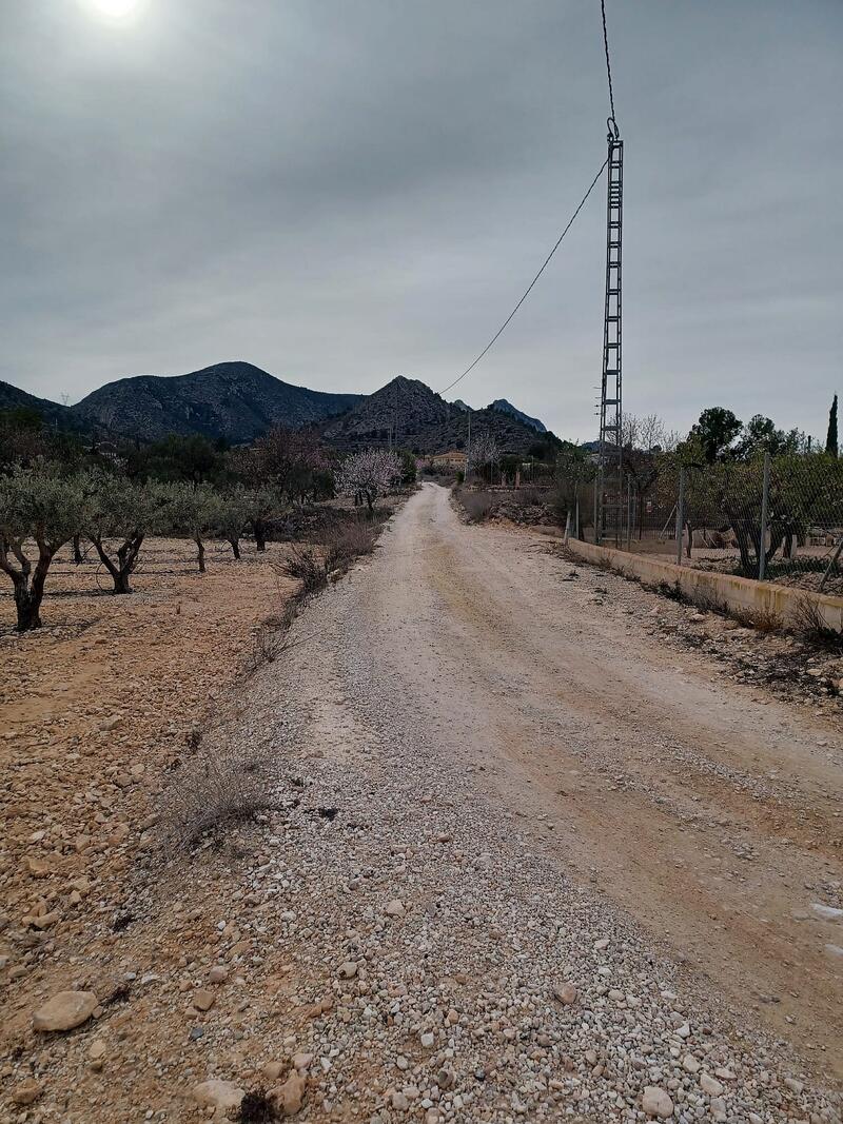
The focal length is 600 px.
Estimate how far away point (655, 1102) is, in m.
1.990
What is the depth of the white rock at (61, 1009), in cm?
264.5
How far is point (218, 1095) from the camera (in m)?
2.119
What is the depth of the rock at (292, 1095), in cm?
208.2
